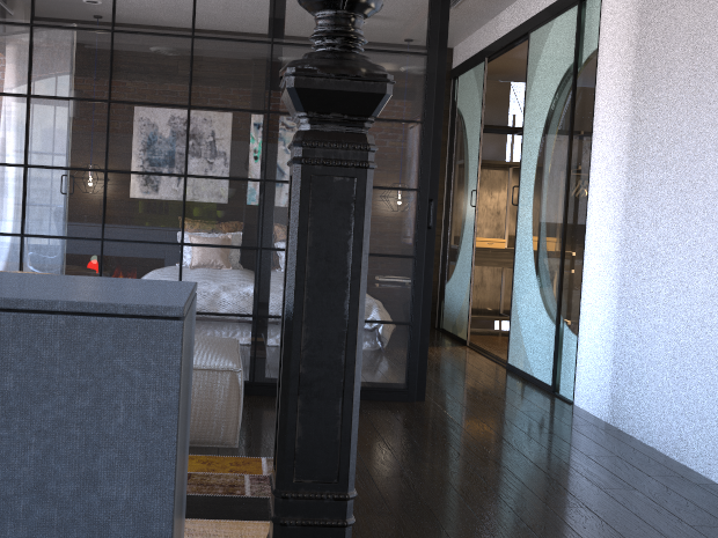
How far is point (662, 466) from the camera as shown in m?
4.54

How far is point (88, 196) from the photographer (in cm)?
551

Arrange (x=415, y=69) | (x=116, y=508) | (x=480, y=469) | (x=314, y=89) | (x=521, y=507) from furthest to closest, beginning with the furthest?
(x=415, y=69) > (x=480, y=469) > (x=521, y=507) > (x=314, y=89) > (x=116, y=508)

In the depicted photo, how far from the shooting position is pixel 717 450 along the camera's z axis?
4.31m

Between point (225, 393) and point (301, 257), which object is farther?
point (225, 393)

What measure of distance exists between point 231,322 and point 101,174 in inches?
42.1

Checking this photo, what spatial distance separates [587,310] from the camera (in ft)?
19.4

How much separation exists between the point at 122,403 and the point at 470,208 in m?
7.39

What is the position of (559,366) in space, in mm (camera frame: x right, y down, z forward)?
(1245, 604, 6419)

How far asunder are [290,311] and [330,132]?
0.35m

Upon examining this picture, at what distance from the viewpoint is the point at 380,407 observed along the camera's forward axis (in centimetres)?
554

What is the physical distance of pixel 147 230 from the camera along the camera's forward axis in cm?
556

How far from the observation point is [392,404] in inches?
223

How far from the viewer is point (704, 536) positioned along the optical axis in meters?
3.51

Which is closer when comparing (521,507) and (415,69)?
(521,507)

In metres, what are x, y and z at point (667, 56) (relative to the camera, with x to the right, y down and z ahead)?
(1.49, -1.03, 5.02)

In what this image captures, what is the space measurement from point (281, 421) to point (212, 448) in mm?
2468

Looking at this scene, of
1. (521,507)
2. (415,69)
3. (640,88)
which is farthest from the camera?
(415,69)

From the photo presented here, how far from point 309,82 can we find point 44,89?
3955mm

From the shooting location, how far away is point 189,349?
6.28 feet

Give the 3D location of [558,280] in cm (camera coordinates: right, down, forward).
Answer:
(123, 7, 640)

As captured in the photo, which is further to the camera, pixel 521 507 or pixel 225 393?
pixel 225 393

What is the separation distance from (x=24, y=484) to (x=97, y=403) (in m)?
0.17
